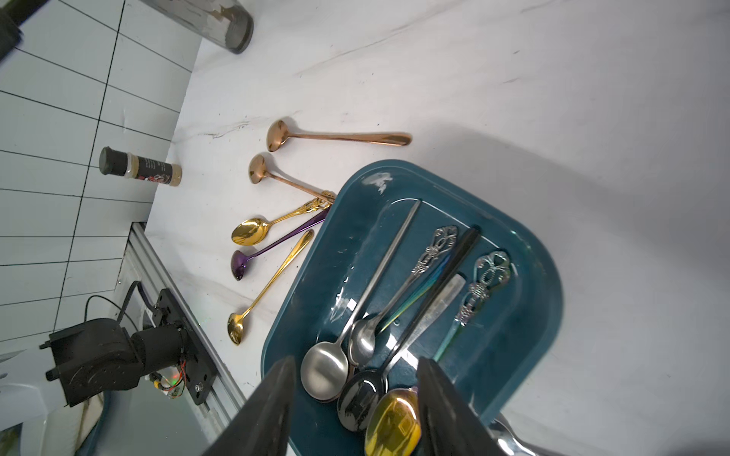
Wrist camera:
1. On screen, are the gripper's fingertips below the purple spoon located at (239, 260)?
yes
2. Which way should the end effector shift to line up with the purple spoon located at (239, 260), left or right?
left
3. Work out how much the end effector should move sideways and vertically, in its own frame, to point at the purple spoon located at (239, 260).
left: 6.4 in / down: 4.2 in
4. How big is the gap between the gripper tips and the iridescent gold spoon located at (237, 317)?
12.3 in
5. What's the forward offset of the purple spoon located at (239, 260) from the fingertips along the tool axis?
9.2 in
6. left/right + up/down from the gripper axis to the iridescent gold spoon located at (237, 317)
left: 6.5 in / down: 6.8 in
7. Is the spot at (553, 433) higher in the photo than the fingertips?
no
